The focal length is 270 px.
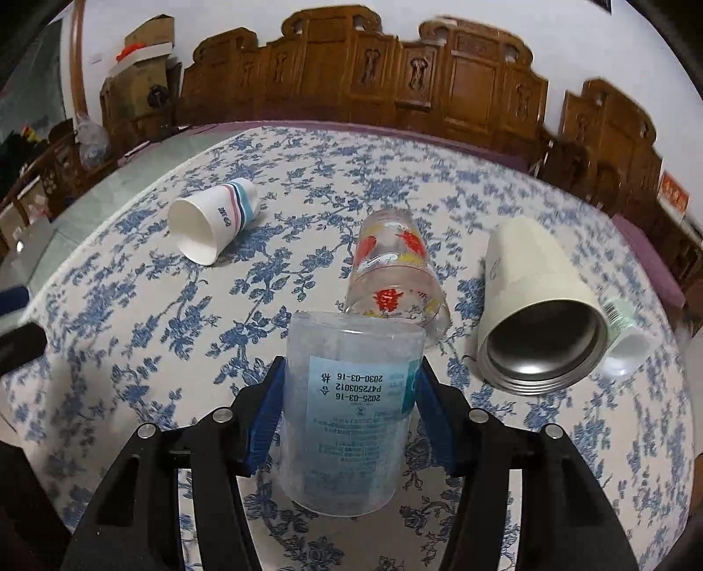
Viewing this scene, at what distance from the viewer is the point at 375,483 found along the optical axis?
87 mm

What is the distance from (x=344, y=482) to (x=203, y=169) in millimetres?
521

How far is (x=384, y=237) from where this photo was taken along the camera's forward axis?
180 millimetres

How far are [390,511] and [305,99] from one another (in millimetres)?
1483

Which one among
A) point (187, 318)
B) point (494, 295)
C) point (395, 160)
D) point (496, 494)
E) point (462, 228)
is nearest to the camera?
point (496, 494)

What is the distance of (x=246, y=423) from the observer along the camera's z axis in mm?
72

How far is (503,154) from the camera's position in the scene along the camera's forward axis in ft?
3.07

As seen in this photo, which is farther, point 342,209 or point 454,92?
point 454,92

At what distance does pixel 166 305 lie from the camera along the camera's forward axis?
20.2 cm

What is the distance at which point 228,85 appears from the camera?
1109 mm

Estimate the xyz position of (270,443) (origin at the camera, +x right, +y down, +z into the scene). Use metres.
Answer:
(-0.027, 0.051, 0.080)

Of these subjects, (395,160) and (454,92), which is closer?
(395,160)

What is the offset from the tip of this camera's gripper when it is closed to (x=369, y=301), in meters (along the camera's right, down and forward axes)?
(0.014, -0.032, 0.077)

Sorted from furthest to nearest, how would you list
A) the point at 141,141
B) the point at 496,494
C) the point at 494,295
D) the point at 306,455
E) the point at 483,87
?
1. the point at 141,141
2. the point at 483,87
3. the point at 494,295
4. the point at 306,455
5. the point at 496,494

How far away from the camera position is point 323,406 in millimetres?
83

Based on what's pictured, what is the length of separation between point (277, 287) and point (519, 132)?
4.096 feet

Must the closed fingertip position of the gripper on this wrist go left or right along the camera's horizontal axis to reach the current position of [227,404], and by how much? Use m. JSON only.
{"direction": "left", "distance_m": 0.080}

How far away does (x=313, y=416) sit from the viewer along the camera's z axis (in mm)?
84

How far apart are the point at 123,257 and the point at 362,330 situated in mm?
330

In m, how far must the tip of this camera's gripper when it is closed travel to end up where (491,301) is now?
0.10

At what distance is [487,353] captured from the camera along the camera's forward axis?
0.16 meters

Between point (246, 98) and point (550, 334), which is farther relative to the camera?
point (246, 98)

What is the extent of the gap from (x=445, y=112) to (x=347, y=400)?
126.7 cm

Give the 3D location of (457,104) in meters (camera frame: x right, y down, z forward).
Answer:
(0.470, -0.837, 0.896)

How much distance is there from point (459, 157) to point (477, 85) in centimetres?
77.2

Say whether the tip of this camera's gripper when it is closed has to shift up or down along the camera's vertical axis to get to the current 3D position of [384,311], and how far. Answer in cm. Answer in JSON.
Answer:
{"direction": "up", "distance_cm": 2.5}

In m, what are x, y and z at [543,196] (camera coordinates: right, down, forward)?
(0.393, -0.202, 0.419)
